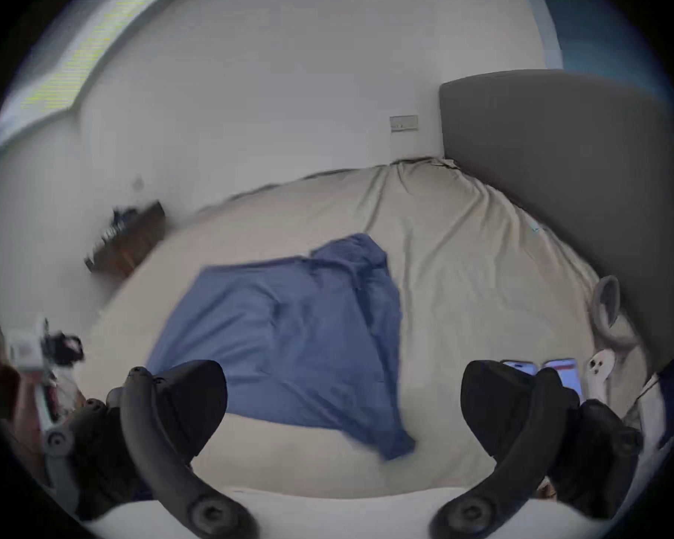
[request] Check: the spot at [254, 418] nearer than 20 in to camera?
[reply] yep
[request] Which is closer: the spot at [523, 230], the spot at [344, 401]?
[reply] the spot at [344, 401]
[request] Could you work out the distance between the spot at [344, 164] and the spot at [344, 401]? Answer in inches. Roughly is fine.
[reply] 51 in
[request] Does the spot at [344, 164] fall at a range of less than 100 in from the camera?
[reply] yep
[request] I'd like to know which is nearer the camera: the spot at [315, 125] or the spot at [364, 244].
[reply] the spot at [364, 244]
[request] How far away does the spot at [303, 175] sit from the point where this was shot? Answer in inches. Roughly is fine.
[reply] 51 in
